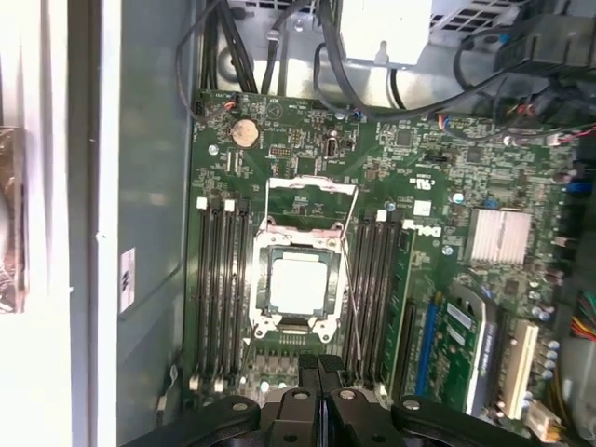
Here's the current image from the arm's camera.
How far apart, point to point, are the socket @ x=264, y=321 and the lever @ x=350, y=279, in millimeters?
Around 79 mm.
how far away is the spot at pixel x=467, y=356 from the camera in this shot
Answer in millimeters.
The spot at pixel x=467, y=356 sits about 253 mm away.
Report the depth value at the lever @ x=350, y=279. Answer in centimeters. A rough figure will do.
Its depth is about 31 cm.
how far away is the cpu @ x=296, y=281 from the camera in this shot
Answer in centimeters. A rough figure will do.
I'd say 30 cm.
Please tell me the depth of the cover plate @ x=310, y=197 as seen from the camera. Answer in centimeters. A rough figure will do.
Its depth is about 30 cm.
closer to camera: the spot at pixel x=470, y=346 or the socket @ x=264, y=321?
The nearer one is the spot at pixel x=470, y=346.
